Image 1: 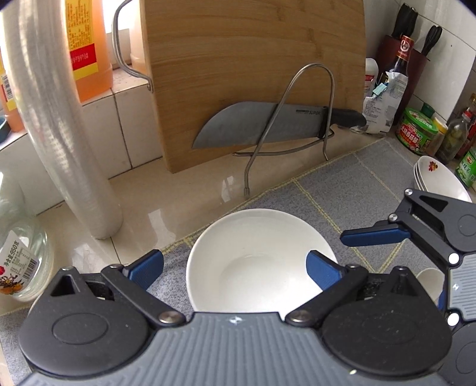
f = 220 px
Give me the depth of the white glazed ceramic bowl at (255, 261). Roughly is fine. 0.19 metres
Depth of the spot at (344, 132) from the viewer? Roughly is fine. 0.39 metres
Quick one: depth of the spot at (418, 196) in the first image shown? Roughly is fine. 0.13 metres
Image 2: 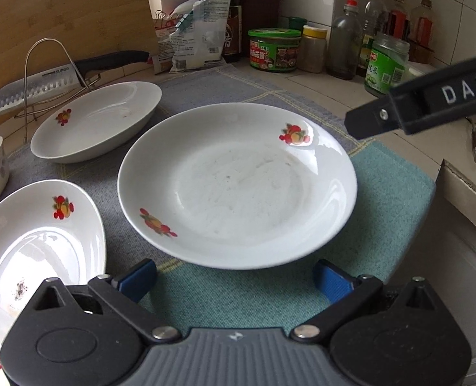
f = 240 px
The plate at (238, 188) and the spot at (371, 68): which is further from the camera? the spot at (371, 68)
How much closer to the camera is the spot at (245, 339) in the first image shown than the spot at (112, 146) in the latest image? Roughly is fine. 0.17 metres
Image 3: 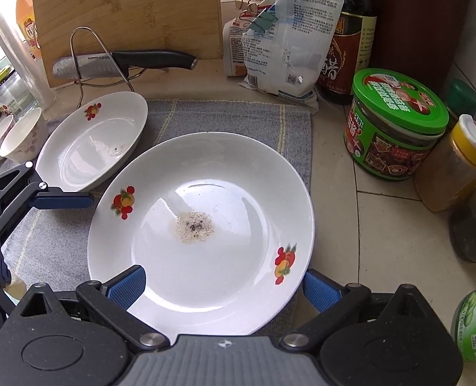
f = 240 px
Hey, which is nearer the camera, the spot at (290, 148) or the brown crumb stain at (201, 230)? the brown crumb stain at (201, 230)
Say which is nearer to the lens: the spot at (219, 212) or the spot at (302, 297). the spot at (302, 297)
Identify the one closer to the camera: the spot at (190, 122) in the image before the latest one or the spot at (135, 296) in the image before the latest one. the spot at (135, 296) in the image before the latest one
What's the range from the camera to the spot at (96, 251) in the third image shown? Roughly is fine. 0.18 metres
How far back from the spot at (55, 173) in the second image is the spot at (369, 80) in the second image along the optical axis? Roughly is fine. 0.15 metres
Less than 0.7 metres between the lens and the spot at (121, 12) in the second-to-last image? yep
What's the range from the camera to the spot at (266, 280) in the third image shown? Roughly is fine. 0.15 metres
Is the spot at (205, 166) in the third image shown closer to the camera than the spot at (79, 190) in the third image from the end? nope
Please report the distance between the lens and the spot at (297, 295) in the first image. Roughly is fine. 0.18 metres
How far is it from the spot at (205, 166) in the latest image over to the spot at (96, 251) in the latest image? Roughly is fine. 0.12 metres
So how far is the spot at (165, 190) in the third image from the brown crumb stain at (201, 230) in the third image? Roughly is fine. 0.06 metres
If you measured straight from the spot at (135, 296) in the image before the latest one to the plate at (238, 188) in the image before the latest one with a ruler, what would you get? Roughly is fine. 0.12 metres
